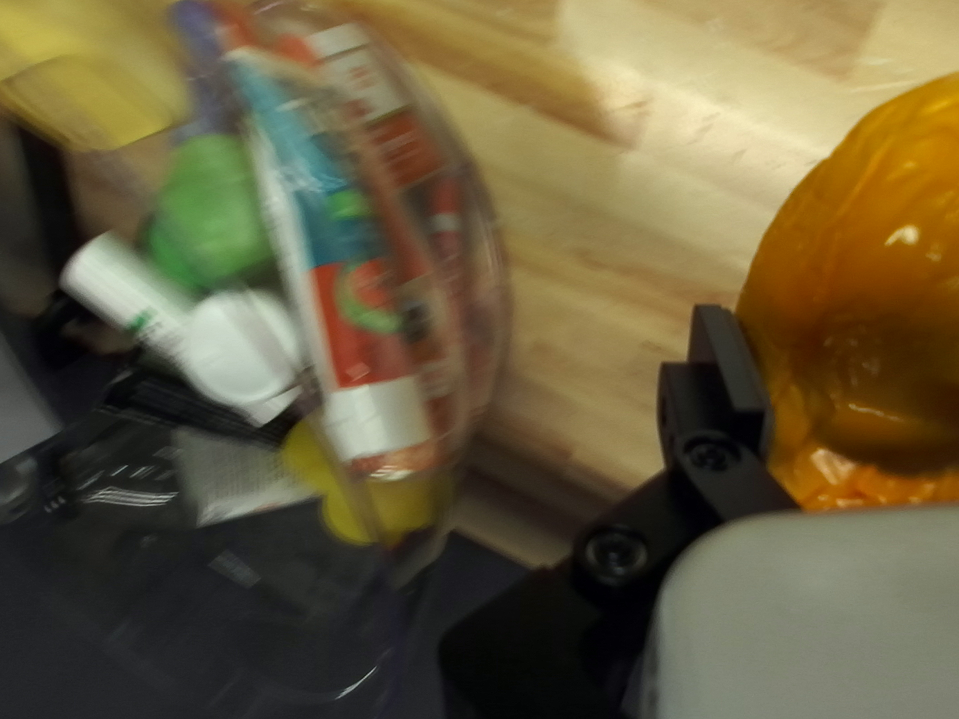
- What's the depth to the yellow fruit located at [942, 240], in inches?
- Its depth is about 4.5 inches.
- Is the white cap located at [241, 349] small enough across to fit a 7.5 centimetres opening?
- yes
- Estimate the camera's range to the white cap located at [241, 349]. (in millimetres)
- Approximately 304 millimetres.
